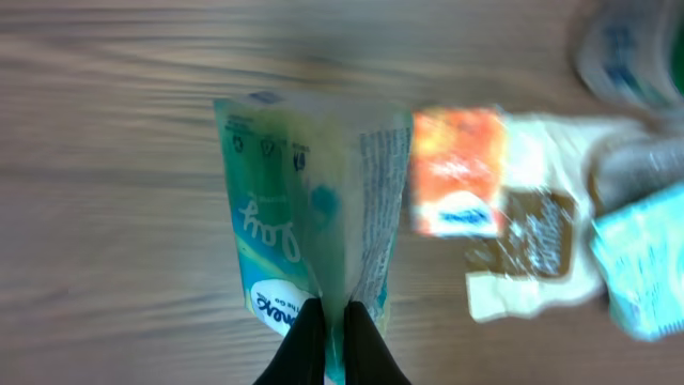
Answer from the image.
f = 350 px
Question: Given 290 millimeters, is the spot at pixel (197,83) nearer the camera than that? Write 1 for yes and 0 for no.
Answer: 1

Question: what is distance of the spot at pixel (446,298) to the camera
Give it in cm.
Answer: 26.2 centimeters

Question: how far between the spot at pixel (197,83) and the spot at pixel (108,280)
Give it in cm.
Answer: 15.6 centimeters

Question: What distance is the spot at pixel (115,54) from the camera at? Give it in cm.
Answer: 19.4 centimeters

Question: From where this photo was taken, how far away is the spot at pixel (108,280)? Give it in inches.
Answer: 9.6 inches

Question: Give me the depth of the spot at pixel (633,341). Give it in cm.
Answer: 28.4 centimeters

